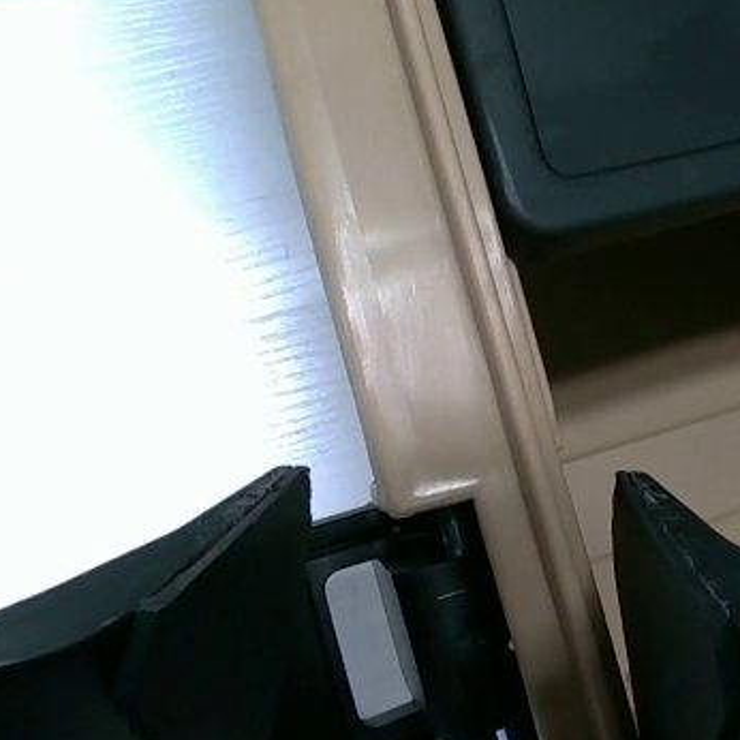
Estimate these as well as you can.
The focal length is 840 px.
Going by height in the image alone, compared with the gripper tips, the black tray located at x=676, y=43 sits higher.
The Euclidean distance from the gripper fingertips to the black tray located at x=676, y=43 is 10.9 centimetres.
